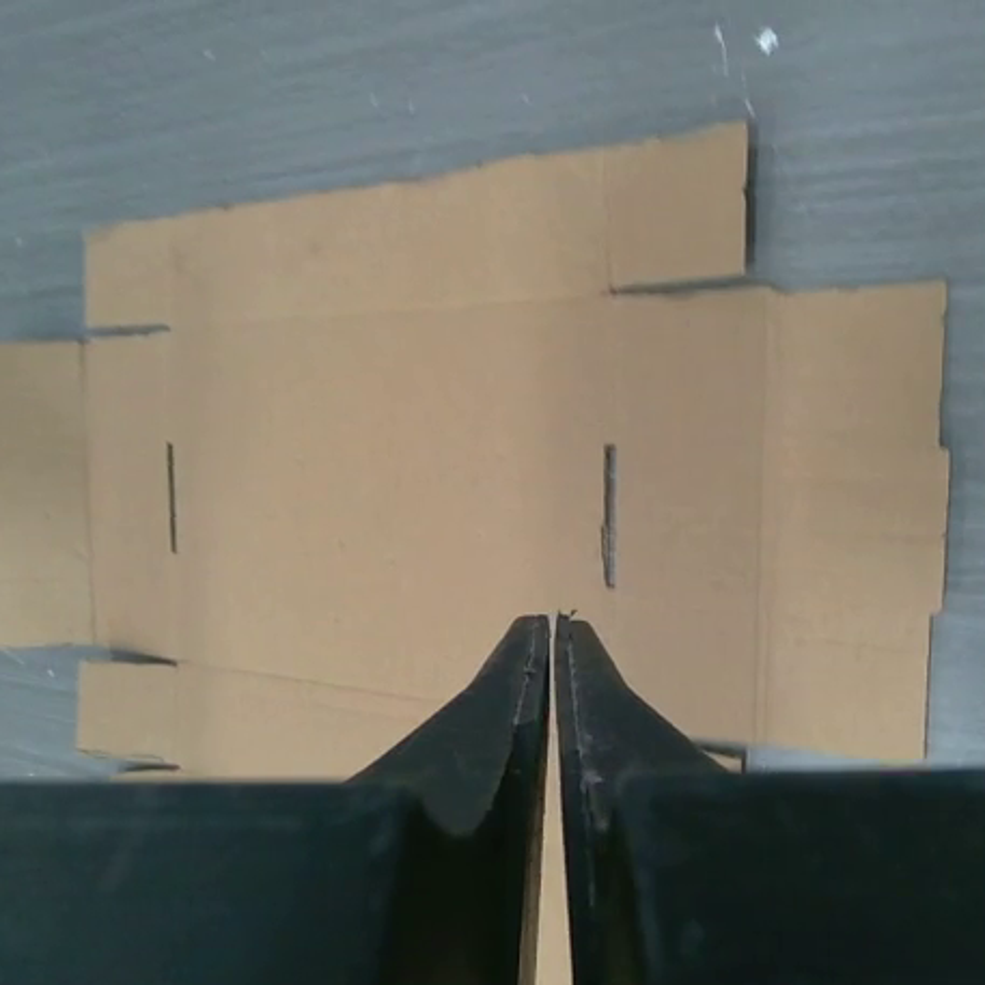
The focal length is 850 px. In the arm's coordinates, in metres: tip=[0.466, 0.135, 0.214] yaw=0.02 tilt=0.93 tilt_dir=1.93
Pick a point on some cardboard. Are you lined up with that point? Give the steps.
Cardboard: at (307, 490)
Where the gripper would land, going straight down: (757, 564)
Gap right in the picture ≈ -0.221 m
Gap up in the picture ≈ 0.032 m
Picture right, in the arm's axes = (cos(yaw), sin(yaw)) = (cos(0.02), sin(0.02)) = (1.000, 0.020)
Picture up, in the arm's axes = (-sin(yaw), cos(yaw)) = (-0.020, 1.000)
Move = gap right × picture right + gap up × picture up = -0.221 × (1.000, 0.020) + 0.032 × (-0.020, 1.000) = (-0.222, 0.028) m
Goal = tip + move = (0.466, 0.135) + (-0.222, 0.028) = (0.244, 0.163) m
Length of the move = √((-0.222)² + 0.028²) = 0.224 m
Lined up (within 0.02 m)? 0.224 ≥ 0.02, so no
